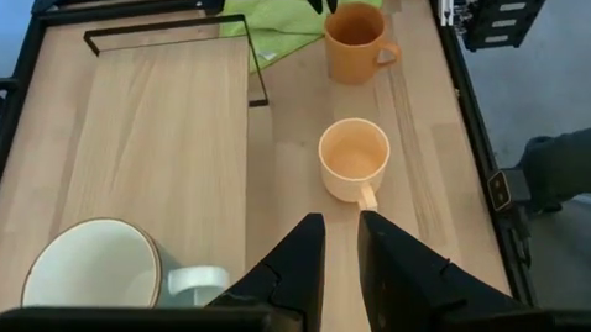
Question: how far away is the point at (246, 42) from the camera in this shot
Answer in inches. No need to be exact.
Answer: The distance between the lens and the point at (246, 42) is 20 in.

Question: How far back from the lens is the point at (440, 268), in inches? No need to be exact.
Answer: The camera sees the point at (440, 268) at a depth of 3 in.

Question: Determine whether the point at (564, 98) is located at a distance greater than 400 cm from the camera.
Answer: No.

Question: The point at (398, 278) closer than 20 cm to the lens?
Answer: Yes.

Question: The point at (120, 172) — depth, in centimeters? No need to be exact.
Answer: Relative to the camera, the point at (120, 172) sits at a depth of 43 cm.

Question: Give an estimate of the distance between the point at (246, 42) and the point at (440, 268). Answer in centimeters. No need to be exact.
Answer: A string stretched from the point at (246, 42) to the point at (440, 268) would measure 48 cm.

